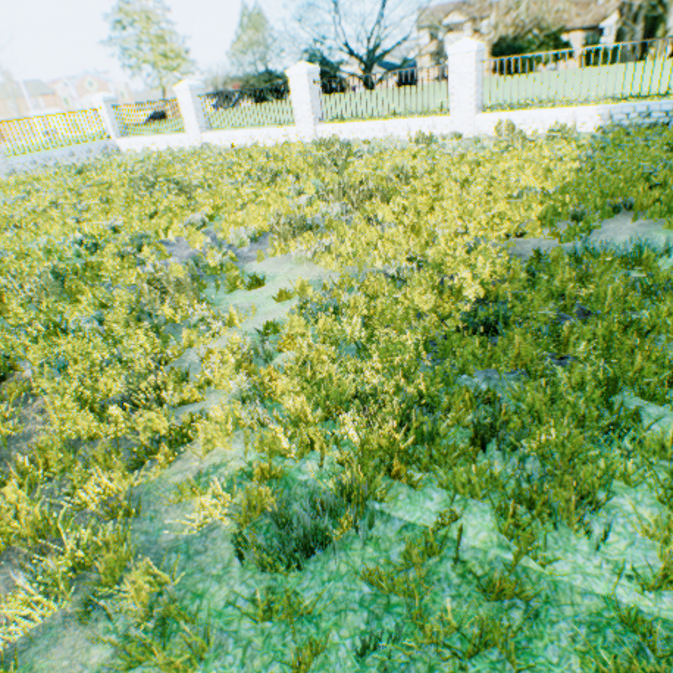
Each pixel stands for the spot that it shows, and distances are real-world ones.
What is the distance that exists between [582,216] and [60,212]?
10189 mm

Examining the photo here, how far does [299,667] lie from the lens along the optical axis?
189cm

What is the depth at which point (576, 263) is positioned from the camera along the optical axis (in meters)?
4.94

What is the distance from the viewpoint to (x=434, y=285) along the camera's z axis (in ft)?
15.3

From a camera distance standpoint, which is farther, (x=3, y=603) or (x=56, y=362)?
(x=56, y=362)

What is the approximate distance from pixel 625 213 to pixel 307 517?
20.4 ft

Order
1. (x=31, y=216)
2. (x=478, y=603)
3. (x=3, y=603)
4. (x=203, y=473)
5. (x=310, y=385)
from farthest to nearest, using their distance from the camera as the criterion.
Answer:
(x=31, y=216), (x=310, y=385), (x=203, y=473), (x=3, y=603), (x=478, y=603)

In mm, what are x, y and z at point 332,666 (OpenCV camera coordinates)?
(-12, 1333, 1910)

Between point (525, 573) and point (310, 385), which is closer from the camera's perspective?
point (525, 573)

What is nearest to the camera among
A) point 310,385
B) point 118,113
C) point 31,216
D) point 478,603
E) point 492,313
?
point 478,603

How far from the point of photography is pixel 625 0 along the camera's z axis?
1968 inches

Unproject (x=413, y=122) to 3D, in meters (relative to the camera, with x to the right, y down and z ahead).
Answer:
(2.41, -6.64, 14.50)

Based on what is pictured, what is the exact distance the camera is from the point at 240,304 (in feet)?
17.0

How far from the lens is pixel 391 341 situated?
3637 millimetres

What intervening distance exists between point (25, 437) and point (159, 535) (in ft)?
5.50

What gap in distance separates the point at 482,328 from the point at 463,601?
2243 millimetres

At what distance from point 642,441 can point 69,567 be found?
3.25 metres

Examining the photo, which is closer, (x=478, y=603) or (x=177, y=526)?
(x=478, y=603)

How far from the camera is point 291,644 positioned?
2.01 meters

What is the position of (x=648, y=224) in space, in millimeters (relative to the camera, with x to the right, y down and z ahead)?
(3934, -1416, 5803)

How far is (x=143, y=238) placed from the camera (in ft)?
25.8

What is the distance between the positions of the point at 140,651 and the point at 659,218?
6.93m

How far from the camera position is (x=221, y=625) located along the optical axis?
83.4 inches
